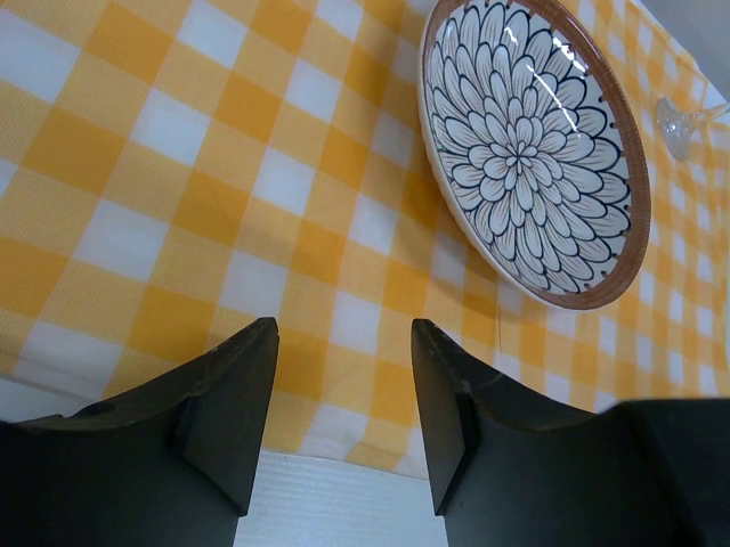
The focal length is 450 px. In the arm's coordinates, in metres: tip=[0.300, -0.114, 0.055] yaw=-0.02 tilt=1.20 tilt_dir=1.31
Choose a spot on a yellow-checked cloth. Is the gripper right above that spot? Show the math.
Yellow-checked cloth: pixel (213, 165)
Where the gripper would land: (297, 341)
Offset right in the picture ≈ -0.039 m
Offset up in the picture ≈ 0.070 m
Picture right, in the arm's axes = (cos(yaw), sin(yaw)) = (cos(-0.02), sin(-0.02)) = (1.000, -0.020)
Picture up, in the arm's axes = (-sin(yaw), cos(yaw)) = (0.020, 1.000)
Move = offset right × picture right + offset up × picture up = -0.039 × (1.000, -0.020) + 0.070 × (0.020, 1.000) = (-0.038, 0.071) m
Target = tip + move = (0.300, -0.114) + (-0.038, 0.071) = (0.262, -0.043) m
Distance to move = √((-0.038)² + 0.071²) = 0.081 m
Lined up (within 0.02 m)? 0.081 ≥ 0.02, so no
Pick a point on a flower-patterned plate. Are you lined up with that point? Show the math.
Flower-patterned plate: pixel (530, 133)
Where the gripper would land: (297, 341)
Offset right in the picture ≈ 0.159 m
Offset up in the picture ≈ 0.145 m
Picture right, in the arm's axes = (cos(yaw), sin(yaw)) = (cos(-0.02), sin(-0.02)) = (1.000, -0.020)
Picture up, in the arm's axes = (-sin(yaw), cos(yaw)) = (0.020, 1.000)
Move = offset right × picture right + offset up × picture up = 0.159 × (1.000, -0.020) + 0.145 × (0.020, 1.000) = (0.162, 0.142) m
Target = tip + move = (0.300, -0.114) + (0.162, 0.142) = (0.462, 0.028) m
Distance to move = √(0.162² + 0.142²) = 0.215 m
Lined up (within 0.02 m)? 0.215 ≥ 0.02, so no
